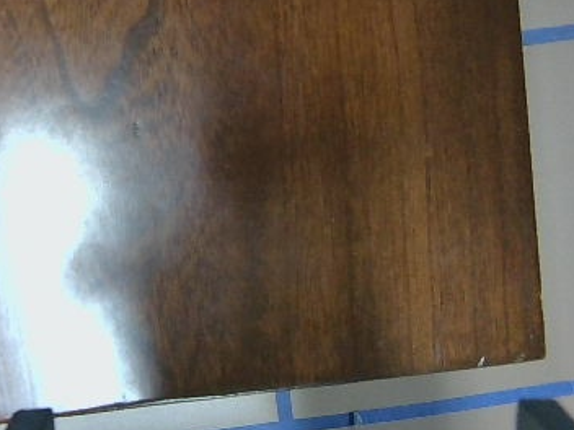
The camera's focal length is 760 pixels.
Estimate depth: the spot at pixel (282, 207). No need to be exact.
Somewhere near 29cm.
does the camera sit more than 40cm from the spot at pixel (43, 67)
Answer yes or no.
No
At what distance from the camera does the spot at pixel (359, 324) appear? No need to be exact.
That's 30cm.
